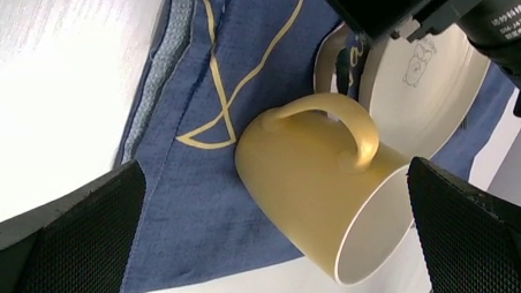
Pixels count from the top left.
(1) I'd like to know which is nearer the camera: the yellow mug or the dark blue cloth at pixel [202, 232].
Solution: It looks like the yellow mug is nearer.
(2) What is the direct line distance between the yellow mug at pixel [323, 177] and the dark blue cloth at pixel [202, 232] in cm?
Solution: Around 10.4 centimetres, point to point.
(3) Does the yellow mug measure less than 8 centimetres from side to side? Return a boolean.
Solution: False
